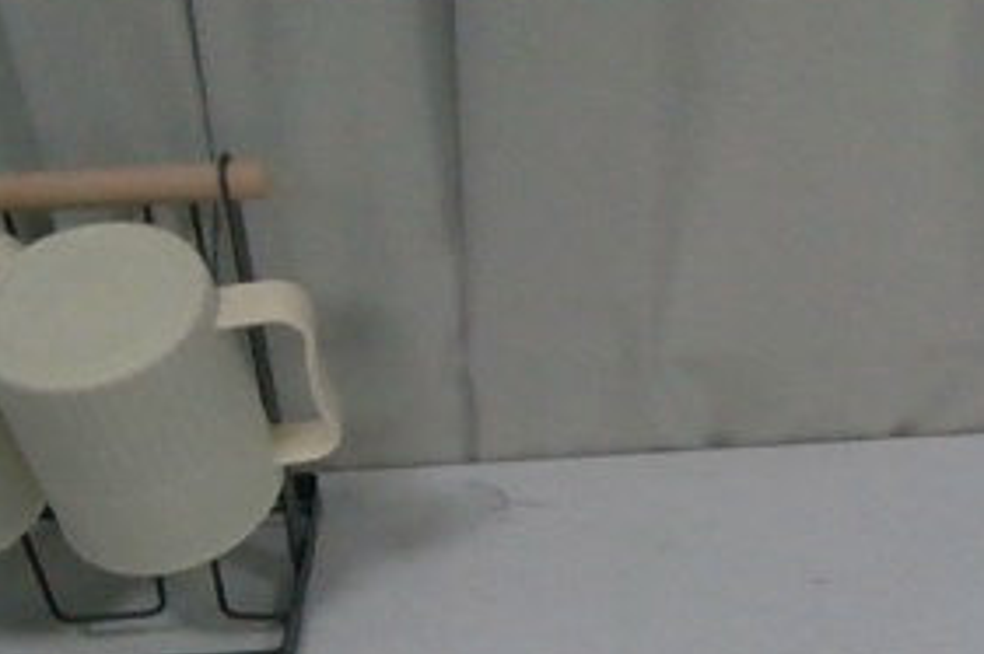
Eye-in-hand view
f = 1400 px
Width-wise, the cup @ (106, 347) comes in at 10.0 cm.
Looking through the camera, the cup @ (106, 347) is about 42.2 cm away.
